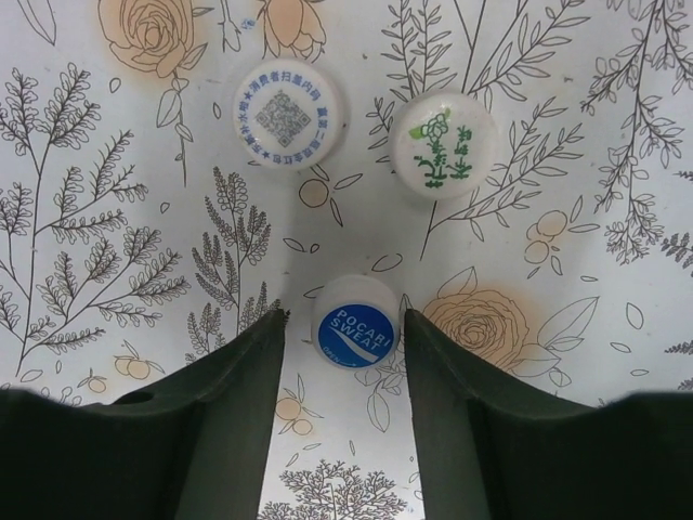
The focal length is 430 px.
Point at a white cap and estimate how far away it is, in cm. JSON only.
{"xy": [287, 105], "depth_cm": 11.2}
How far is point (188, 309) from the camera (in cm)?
15.2
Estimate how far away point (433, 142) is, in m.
0.116
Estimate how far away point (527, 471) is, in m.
0.054
